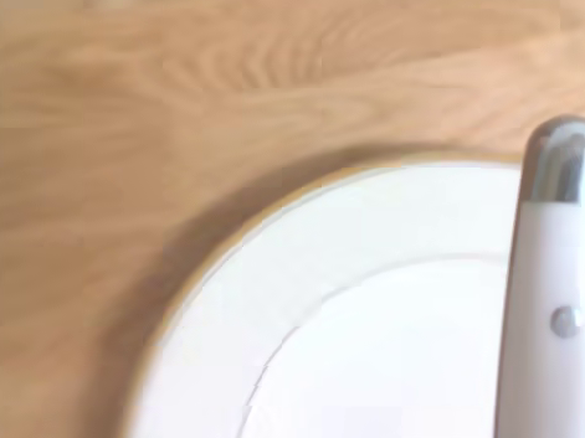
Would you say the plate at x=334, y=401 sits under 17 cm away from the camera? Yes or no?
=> No.
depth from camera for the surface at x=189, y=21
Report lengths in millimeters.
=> 321 mm.
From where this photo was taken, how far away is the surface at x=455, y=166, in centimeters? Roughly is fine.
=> 29 cm.
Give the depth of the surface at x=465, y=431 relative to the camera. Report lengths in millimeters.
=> 276 mm.
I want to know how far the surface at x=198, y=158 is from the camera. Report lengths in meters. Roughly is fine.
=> 0.30 m.
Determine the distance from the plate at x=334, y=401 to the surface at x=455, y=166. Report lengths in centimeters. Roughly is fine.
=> 10 cm.
